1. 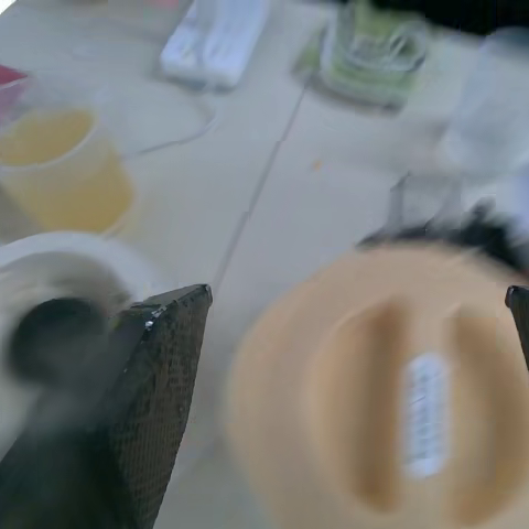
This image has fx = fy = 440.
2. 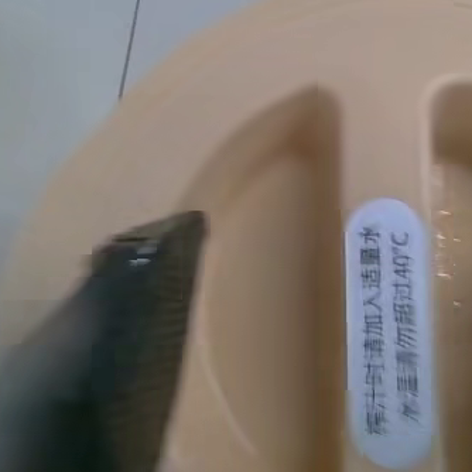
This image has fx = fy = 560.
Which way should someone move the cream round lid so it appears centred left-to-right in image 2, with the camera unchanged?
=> Left
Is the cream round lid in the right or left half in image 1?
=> Right
